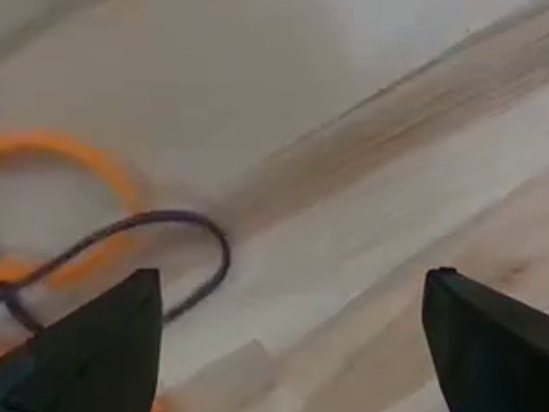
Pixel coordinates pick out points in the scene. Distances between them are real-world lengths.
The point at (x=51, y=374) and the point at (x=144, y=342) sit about 2.6 cm from each other.
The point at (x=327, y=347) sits 17.6 cm from the camera.
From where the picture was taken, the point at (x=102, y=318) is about 8.2 cm away.
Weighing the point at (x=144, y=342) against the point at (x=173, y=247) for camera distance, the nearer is the point at (x=144, y=342).
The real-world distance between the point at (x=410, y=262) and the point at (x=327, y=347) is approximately 3.5 cm.
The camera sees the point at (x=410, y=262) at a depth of 17.0 cm.
